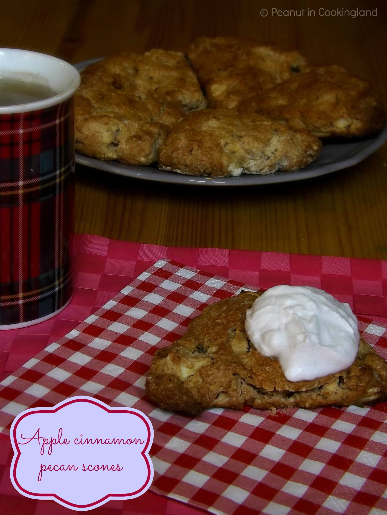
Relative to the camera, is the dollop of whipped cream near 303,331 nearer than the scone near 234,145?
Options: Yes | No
Yes
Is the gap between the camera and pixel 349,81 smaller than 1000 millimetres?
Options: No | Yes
Yes
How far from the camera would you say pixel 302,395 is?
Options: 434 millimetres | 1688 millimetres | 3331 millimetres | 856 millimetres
434 millimetres
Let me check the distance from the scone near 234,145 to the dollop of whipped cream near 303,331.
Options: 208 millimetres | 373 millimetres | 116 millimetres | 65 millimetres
208 millimetres
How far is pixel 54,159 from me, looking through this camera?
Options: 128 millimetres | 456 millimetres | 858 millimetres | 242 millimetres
456 millimetres
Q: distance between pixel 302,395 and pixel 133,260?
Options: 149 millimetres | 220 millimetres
149 millimetres
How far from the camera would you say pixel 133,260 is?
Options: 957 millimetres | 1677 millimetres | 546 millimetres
546 millimetres
